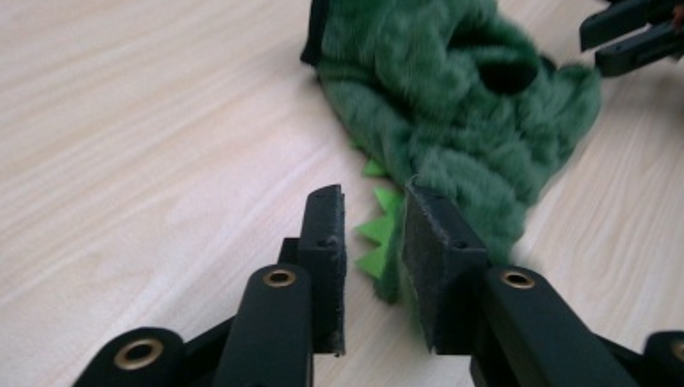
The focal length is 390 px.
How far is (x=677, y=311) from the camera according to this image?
204 mm

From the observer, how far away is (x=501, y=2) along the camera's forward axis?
340 millimetres

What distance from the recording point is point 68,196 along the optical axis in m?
0.177

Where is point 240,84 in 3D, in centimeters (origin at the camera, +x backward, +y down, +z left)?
(-23.3, -6.6, 6.1)

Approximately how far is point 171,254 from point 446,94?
15.0 centimetres

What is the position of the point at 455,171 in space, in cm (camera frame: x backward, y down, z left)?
(-19.1, -1.1, -5.6)

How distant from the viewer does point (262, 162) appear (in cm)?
20.6

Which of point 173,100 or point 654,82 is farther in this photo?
point 654,82

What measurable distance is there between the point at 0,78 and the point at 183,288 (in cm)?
15.9

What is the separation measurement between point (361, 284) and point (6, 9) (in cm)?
26.8

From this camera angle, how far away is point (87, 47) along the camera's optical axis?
22.8cm

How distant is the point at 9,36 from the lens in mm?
221

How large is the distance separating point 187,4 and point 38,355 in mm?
227

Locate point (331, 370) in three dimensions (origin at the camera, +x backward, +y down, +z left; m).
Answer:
(-0.159, 0.073, 0.004)

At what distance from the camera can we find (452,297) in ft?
0.240

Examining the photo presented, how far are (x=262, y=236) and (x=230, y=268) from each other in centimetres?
2.1

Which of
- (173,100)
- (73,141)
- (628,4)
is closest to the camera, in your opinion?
(73,141)

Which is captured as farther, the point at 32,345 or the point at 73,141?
the point at 73,141

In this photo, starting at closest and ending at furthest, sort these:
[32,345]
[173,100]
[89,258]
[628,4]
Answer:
[32,345]
[89,258]
[173,100]
[628,4]

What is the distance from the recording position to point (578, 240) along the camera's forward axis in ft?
0.713

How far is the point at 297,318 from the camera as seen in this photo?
0.206ft

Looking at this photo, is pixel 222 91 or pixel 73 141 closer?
pixel 73 141

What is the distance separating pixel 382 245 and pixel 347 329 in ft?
0.141
